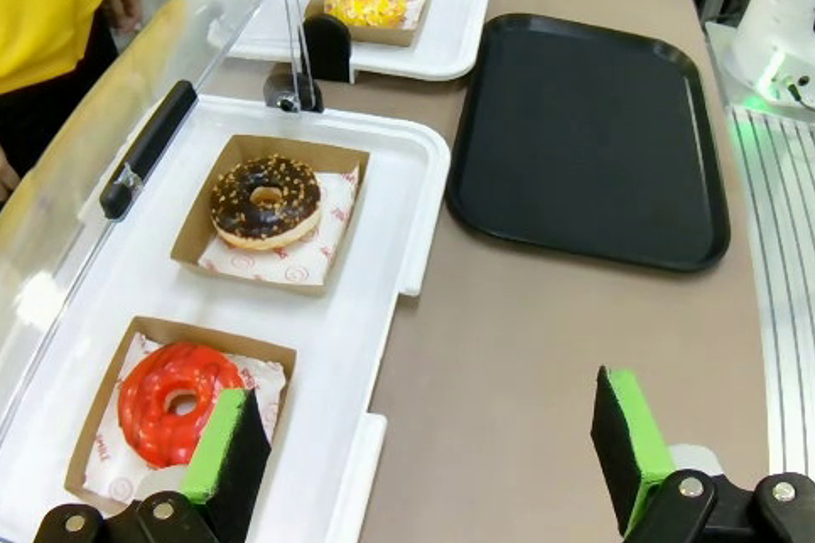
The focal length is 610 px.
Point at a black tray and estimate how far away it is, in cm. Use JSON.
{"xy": [586, 149], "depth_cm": 58.0}
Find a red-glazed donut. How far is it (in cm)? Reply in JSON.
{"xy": [181, 370], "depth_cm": 39.5}
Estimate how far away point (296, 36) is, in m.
0.49
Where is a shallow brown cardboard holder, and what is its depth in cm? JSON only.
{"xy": [162, 331], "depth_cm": 42.8}
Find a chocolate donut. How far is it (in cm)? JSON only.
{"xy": [267, 201], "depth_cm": 49.2}
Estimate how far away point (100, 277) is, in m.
0.49
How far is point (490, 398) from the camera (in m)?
0.43
